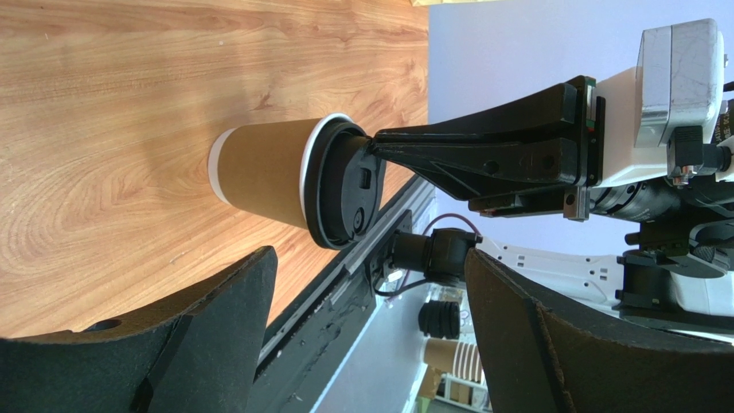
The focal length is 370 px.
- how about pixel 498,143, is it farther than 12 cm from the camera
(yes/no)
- Yes
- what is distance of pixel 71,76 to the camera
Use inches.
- Approx. 7.2 in
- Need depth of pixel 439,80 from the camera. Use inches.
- Approx. 30.1 in
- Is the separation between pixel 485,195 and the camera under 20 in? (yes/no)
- Yes
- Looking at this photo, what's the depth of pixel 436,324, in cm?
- Approx. 88.3 cm
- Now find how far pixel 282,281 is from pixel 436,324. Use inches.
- Approx. 23.5 in
